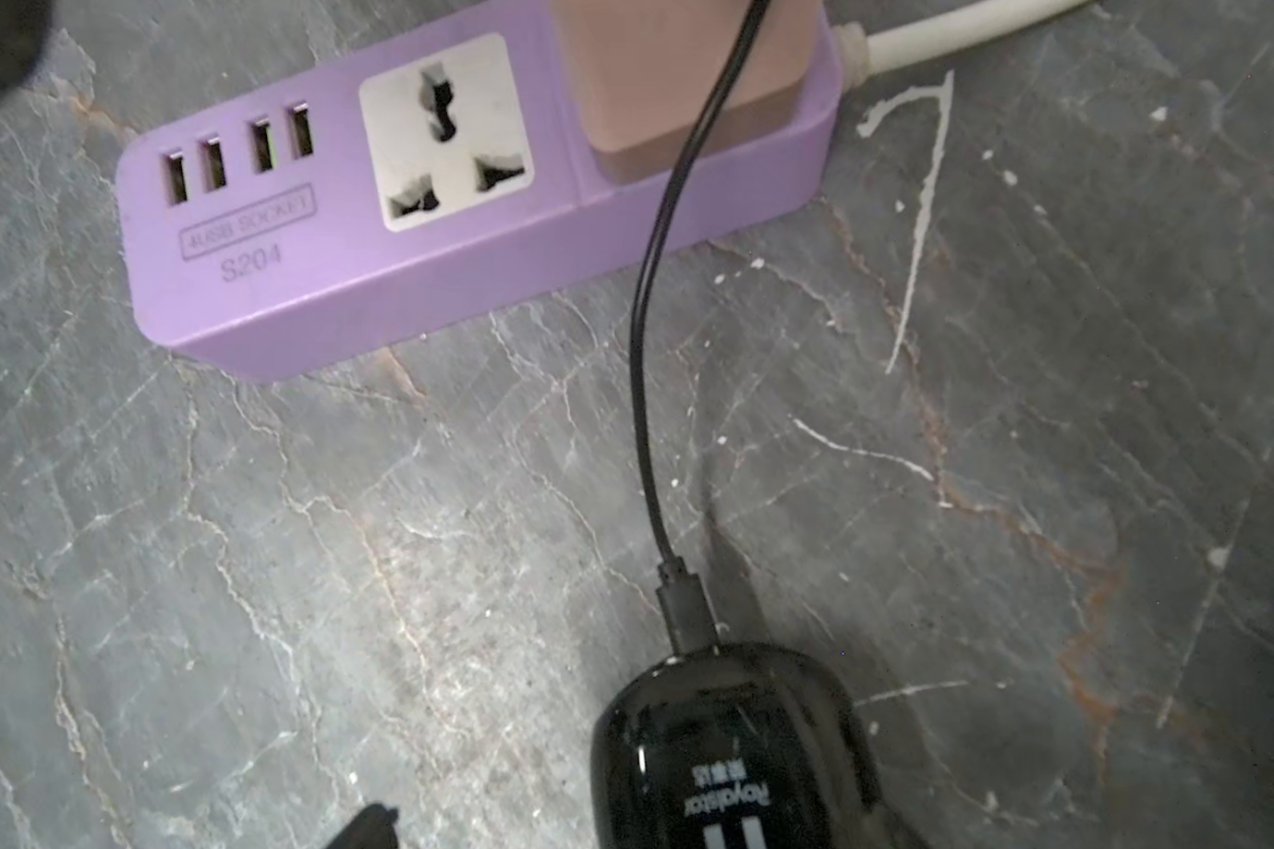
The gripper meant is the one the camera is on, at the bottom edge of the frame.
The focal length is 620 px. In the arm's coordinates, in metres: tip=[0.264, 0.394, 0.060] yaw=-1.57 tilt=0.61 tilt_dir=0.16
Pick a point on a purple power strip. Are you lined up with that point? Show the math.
Purple power strip: pixel (320, 291)
Where the gripper would land if it went straight down: (651, 792)
Offset right in the picture ≈ -0.071 m
Offset up in the picture ≈ 0.091 m
Picture right, in the arm's axes = (cos(yaw), sin(yaw)) = (cos(-1.57), sin(-1.57)) = (0.001, -1.000)
Picture up, in the arm's axes = (-sin(yaw), cos(yaw)) = (1.000, 0.001)
Move = offset right × picture right + offset up × picture up = -0.071 × (0.001, -1.000) + 0.091 × (1.000, 0.001) = (0.091, 0.071) m
Goal = tip + move = (0.264, 0.394) + (0.091, 0.071) = (0.355, 0.465) m
Length of the move = √(0.091² + 0.071²) = 0.115 m
Lined up (within 0.02 m)? 0.115 ≥ 0.02, so no
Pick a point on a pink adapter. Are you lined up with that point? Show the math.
Pink adapter: pixel (624, 42)
Where the gripper would land if it went straight down: (651, 792)
Offset right in the picture ≈ -0.001 m
Offset up in the picture ≈ 0.110 m
Picture right, in the arm's axes = (cos(yaw), sin(yaw)) = (cos(-1.57), sin(-1.57)) = (0.001, -1.000)
Picture up, in the arm's axes = (-sin(yaw), cos(yaw)) = (1.000, 0.001)
Move = offset right × picture right + offset up × picture up = -0.001 × (0.001, -1.000) + 0.110 × (1.000, 0.001) = (0.110, 0.001) m
Goal = tip + move = (0.264, 0.394) + (0.110, 0.001) = (0.374, 0.395) m
Length of the move = √(0.110² + 0.001²) = 0.110 m
Lined up (within 0.02 m)? 0.110 ≥ 0.02, so no
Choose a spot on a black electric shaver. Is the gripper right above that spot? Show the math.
Black electric shaver: pixel (726, 790)
Where the gripper would land if it went straight down: (651, 792)
Offset right in the picture ≈ 0.014 m
Offset up in the picture ≈ 0.002 m
Picture right, in the arm's axes = (cos(yaw), sin(yaw)) = (cos(-1.57), sin(-1.57)) = (0.001, -1.000)
Picture up, in the arm's axes = (-sin(yaw), cos(yaw)) = (1.000, 0.001)
Move = offset right × picture right + offset up × picture up = 0.014 × (0.001, -1.000) + 0.002 × (1.000, 0.001) = (0.002, -0.014) m
Goal = tip + move = (0.264, 0.394) + (0.002, -0.014) = (0.266, 0.380) m
Length of the move = √(0.002² + (-0.014)²) = 0.014 m
Lined up (within 0.02 m)? 0.014 < 0.02, so yes
